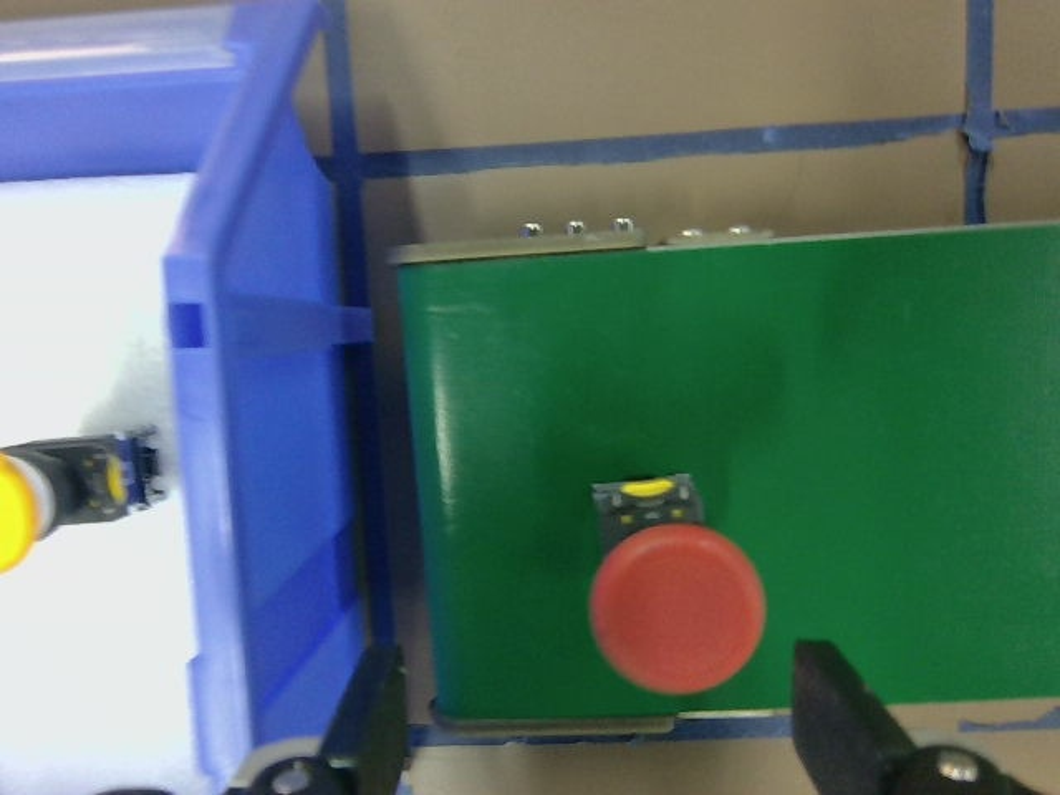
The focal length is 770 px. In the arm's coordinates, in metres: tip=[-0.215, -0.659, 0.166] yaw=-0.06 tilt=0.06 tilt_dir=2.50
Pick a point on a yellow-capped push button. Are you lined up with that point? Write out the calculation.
Yellow-capped push button: pixel (20, 514)
Spot straight below the gripper: (590, 609)
Gap right in the image ≈ -0.172 m
Gap up in the image ≈ 0.021 m
Image right, in the arm's axes = (cos(yaw), sin(yaw)) = (cos(-0.06), sin(-0.06)) = (0.998, -0.060)
Image up, in the arm's axes = (-sin(yaw), cos(yaw)) = (0.060, 0.998)
Move = gap right * image right + gap up * image up = -0.172 * (0.998, -0.060) + 0.021 * (0.060, 0.998) = (-0.170, 0.031) m
Goal = tip + move = (-0.215, -0.659) + (-0.170, 0.031) = (-0.385, -0.628) m
Length of the move = sqrt((-0.170)^2 + 0.031^2) = 0.173 m
Lined up (within 0.02 m)? 0.173 >= 0.02, so no
